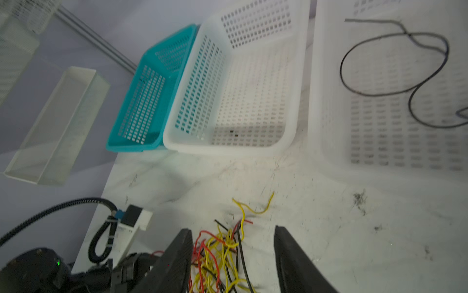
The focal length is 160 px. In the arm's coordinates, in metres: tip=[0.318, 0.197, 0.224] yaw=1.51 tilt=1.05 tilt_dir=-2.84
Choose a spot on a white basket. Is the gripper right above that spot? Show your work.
White basket: pixel (234, 109)
Going straight down, the gripper lands at: (300, 234)
Gap right in the picture ≈ -0.102 m
Gap up in the picture ≈ 0.253 m
Picture right, in the arm's axes = (cos(yaw), sin(yaw)) = (cos(1.51), sin(1.51)) = (0.061, 0.998)
Picture up, in the arm's axes = (-sin(yaw), cos(yaw)) = (-0.998, 0.061)
Move = gap right · picture right + gap up · picture up = -0.102 · (0.061, 0.998) + 0.253 · (-0.998, 0.061) = (-0.259, -0.086) m
Goal = tip + move = (0.318, 0.197) + (-0.259, -0.086) = (0.059, 0.111) m
Distance to move = √((-0.259)² + (-0.086)²) = 0.273 m
Lined up (within 0.02 m)? 0.273 ≥ 0.02, so no
